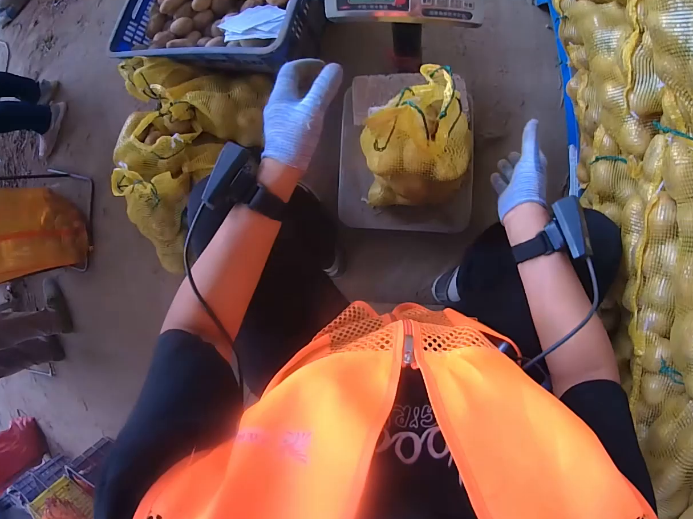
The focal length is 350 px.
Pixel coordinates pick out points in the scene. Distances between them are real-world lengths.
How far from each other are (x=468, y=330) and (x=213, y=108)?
659 mm

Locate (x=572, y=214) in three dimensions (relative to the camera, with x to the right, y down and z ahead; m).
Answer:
(0.246, -0.049, 0.324)

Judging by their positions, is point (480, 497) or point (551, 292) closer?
point (480, 497)

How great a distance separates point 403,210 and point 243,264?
0.48 metres

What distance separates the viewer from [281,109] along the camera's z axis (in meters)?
0.34

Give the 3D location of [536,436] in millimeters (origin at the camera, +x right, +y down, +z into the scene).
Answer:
(137, 130, 204)

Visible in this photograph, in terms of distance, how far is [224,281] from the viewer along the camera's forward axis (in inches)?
13.93

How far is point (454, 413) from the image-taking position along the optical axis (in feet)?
0.76

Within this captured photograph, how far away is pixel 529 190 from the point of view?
1.212 feet

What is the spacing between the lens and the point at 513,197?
385mm

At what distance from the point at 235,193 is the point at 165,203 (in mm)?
489

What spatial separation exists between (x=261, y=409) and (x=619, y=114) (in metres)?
0.62

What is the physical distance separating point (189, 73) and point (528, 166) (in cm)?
76.8

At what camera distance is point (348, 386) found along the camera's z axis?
0.26 meters

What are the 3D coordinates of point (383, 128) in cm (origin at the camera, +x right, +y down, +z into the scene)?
(4.5, -16.6, 42.1)

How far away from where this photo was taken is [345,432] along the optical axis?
210 mm

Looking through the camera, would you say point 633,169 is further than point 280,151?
Yes

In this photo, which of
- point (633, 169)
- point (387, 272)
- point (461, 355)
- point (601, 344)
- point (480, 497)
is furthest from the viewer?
point (387, 272)

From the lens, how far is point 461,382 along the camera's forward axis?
0.25 metres

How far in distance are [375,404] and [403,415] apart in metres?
0.04

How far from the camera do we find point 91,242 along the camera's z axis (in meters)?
1.03

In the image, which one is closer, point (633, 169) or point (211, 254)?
point (211, 254)

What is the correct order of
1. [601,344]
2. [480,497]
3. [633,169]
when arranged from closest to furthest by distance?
[480,497] < [601,344] < [633,169]
